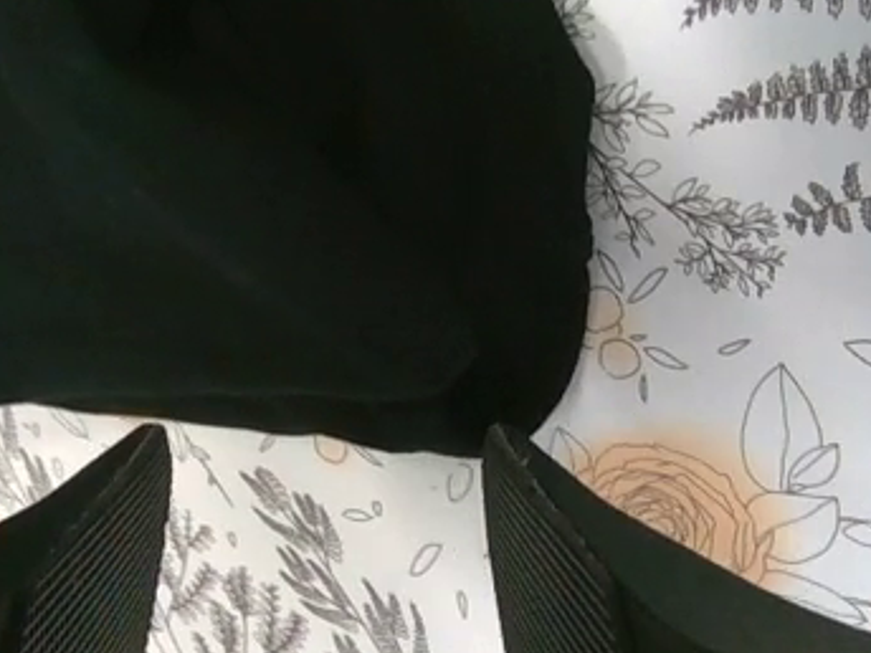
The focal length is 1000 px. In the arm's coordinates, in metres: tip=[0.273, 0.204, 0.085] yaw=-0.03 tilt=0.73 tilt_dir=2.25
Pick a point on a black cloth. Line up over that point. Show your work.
Black cloth: at (105, 54)
Spot straight below the gripper: (407, 380)
Error right in the picture ≈ -0.037 m
Error up in the picture ≈ 0.056 m
Picture right, in the arm's axes = (cos(yaw), sin(yaw)) = (cos(-0.03), sin(-0.03)) = (1.000, -0.030)
Picture up, in the arm's axes = (-sin(yaw), cos(yaw)) = (0.030, 1.000)
Move = error right × picture right + error up × picture up = -0.037 × (1.000, -0.030) + 0.056 × (0.030, 1.000) = (-0.035, 0.057) m
Goal = tip + move = (0.273, 0.204) + (-0.035, 0.057) = (0.238, 0.261) m
Length of the move = √((-0.035)² + 0.057²) = 0.067 m
Lined up to begin with (within 0.02 m)? 0.067 ≥ 0.02, so no
